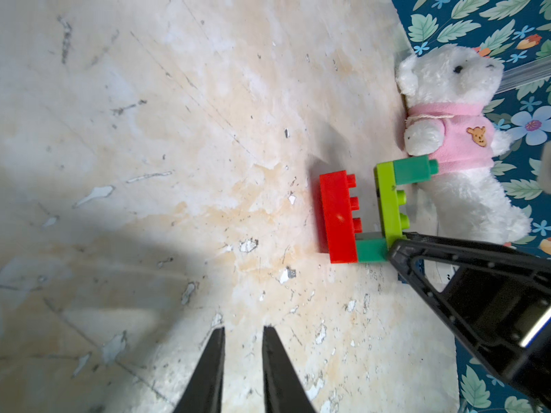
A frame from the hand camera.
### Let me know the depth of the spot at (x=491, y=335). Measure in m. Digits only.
0.134

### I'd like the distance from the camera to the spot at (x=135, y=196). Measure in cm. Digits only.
9.2

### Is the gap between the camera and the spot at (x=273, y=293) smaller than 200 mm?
Yes

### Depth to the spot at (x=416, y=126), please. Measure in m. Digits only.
0.371

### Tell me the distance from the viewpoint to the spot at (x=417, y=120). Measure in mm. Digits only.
404

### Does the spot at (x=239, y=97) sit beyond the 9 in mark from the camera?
No

